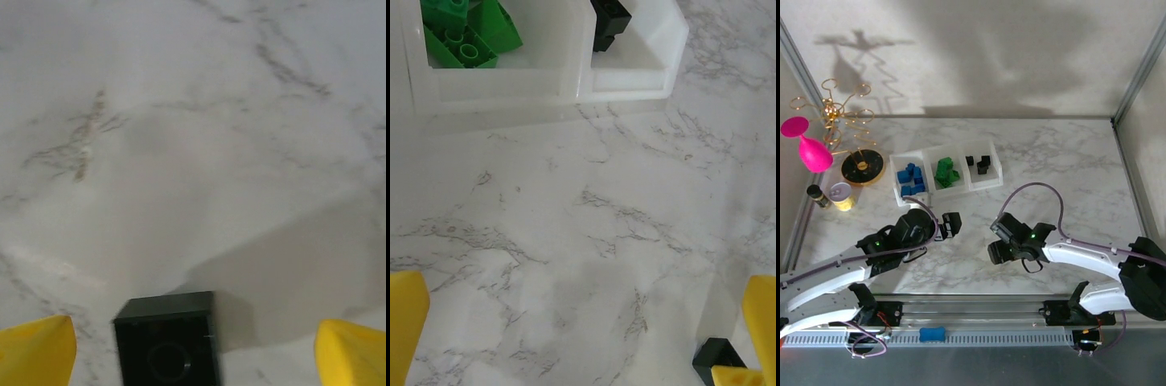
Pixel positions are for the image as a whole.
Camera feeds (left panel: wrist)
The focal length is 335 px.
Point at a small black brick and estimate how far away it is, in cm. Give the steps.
Position in the image: (170, 361)
Edge pixels: (119, 358), (217, 348)
Size in pixels = √((217 − 119)² + (358 − 348)²) = 99 px
Actual size ≈ 3.1 cm
Distance from the camera = focal length × actual size ÷ size in pixels = 335 × 3.1 ÷ 99 = 10.5 cm
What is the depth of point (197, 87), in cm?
11.7
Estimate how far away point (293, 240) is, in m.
0.118
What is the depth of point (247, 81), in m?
0.115
